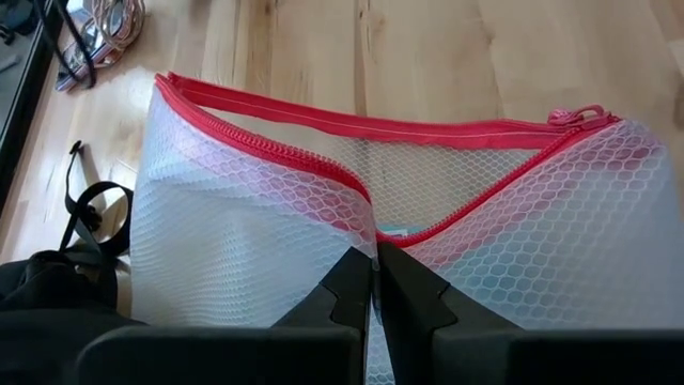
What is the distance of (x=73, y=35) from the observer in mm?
496

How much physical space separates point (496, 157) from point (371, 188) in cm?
8.0

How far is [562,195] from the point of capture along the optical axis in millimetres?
160

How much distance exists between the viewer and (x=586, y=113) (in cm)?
19.9

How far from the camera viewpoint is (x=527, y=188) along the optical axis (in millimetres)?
171

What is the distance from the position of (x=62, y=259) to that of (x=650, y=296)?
377 mm

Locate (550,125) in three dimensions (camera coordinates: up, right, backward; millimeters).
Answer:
(40, 120, -199)

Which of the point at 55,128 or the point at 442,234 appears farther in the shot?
the point at 55,128

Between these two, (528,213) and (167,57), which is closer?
(528,213)

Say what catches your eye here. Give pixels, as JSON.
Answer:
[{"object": "pink-edged zip pouch", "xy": [406, 245]}]

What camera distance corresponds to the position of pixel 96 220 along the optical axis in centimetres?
34.7

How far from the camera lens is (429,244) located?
18.8 centimetres

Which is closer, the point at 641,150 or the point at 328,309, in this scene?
the point at 328,309

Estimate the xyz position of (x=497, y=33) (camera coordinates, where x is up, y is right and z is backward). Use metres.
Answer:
(0.110, 0.104, -0.234)

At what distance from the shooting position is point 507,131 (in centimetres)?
20.8

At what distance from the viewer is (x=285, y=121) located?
0.889 feet

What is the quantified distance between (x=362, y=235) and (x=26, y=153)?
0.56 m

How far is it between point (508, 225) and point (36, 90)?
2.111 feet
